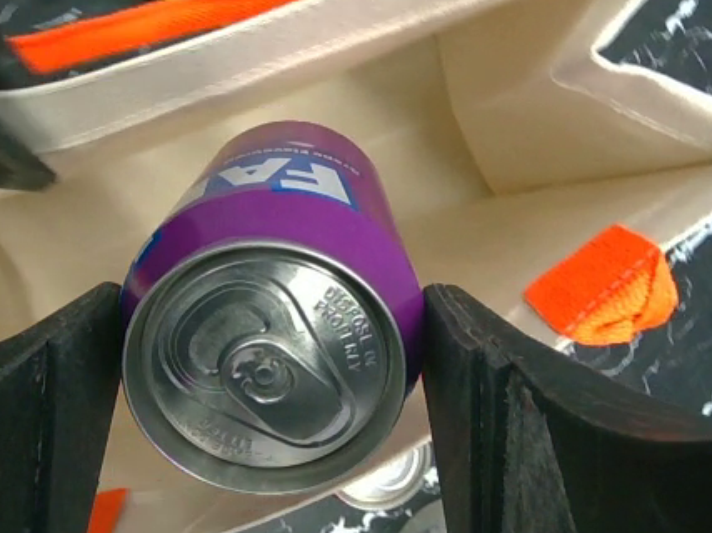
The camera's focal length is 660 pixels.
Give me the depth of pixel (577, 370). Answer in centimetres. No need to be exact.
10 cm
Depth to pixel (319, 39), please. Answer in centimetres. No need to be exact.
18 cm
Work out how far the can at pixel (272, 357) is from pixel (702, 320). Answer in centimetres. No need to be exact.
46 cm
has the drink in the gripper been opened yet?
no, it's still sealed with its tab lying flat.
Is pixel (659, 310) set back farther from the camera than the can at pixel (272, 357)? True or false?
True
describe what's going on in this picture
a gripper with dark fingers is holding a purple drink can over an open cream-coloured bag. the bag has bright orange straps and sits on a dark surface with white marbling. a bit of another round metal lid shows near the bottom.
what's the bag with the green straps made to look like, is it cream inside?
it's cream inside, but the straps are orange, not green.
